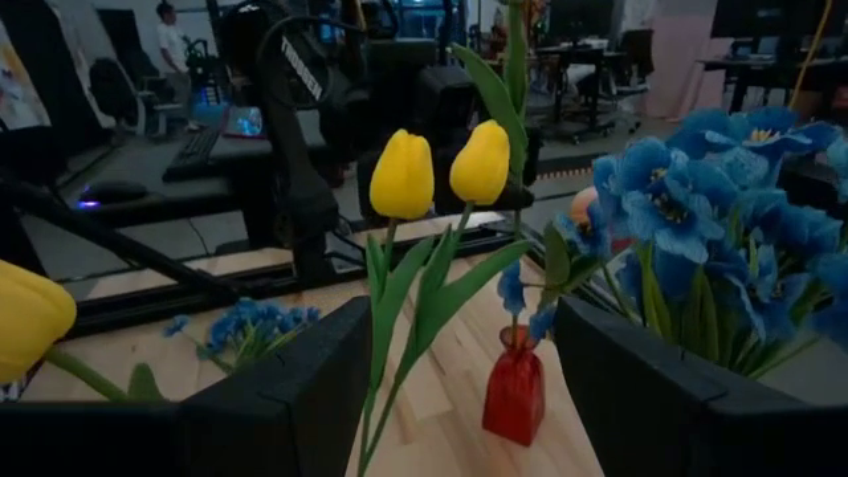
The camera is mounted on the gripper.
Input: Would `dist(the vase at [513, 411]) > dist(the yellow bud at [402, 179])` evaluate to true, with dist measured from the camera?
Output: Yes.
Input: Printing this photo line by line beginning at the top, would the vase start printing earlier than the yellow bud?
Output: No.
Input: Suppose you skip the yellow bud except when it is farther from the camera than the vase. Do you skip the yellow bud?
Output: Yes.
